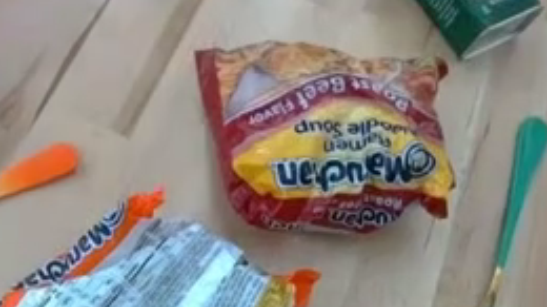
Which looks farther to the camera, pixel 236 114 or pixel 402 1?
pixel 402 1

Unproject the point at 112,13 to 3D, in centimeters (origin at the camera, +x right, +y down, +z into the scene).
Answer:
(-8.7, -7.5, 38.0)

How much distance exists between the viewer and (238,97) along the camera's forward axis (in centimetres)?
34.7

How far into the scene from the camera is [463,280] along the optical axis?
14.25 inches

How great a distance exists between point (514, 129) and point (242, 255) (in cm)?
20.7

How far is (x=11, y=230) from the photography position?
312 mm

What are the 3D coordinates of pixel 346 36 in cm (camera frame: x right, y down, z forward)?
(4.4, -6.9, 41.7)

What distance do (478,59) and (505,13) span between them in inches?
1.32

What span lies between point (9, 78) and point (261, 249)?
151 mm

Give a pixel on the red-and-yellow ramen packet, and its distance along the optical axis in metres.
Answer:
(322, 137), 0.329 metres

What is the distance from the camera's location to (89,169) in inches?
13.20

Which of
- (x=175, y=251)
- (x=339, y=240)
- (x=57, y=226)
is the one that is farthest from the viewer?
(x=339, y=240)

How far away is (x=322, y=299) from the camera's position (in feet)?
1.10

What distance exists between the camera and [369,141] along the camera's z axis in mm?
332

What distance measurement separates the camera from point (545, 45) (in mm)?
461

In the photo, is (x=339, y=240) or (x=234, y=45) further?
(x=234, y=45)

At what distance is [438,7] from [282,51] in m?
0.12

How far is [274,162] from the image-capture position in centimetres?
31.8
